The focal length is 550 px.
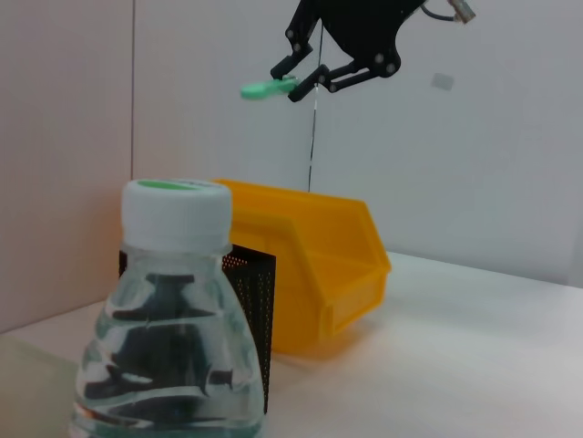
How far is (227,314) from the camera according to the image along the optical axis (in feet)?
0.55

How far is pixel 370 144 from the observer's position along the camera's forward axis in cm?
85.6

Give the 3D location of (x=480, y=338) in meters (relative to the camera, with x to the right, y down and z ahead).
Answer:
(0.189, 0.113, 0.540)

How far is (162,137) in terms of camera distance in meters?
0.60

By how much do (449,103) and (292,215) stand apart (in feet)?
1.18

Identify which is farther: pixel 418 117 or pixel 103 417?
pixel 418 117

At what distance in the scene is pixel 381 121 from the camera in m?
0.84

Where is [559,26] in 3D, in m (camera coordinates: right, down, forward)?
(0.358, -0.254, 0.729)

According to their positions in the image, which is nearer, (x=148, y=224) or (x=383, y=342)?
(x=148, y=224)

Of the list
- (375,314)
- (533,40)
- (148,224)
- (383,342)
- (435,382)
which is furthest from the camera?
(533,40)

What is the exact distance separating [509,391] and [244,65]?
0.48m

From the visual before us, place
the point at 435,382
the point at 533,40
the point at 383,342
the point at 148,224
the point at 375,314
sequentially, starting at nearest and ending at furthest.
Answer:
the point at 148,224
the point at 435,382
the point at 383,342
the point at 375,314
the point at 533,40

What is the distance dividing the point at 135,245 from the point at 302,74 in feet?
2.36

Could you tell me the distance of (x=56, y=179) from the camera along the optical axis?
1.613ft

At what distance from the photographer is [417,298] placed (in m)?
0.65

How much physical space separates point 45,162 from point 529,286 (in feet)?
1.95

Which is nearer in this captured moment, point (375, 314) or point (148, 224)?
point (148, 224)

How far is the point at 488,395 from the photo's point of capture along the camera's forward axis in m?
0.43

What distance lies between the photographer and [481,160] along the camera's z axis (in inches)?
31.19

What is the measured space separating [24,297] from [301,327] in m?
0.24

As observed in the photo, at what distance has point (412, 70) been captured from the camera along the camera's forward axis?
0.81 m

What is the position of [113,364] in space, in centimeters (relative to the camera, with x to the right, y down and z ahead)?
(-4.8, 4.0, 15.5)

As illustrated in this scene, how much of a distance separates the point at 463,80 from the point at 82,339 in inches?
23.79
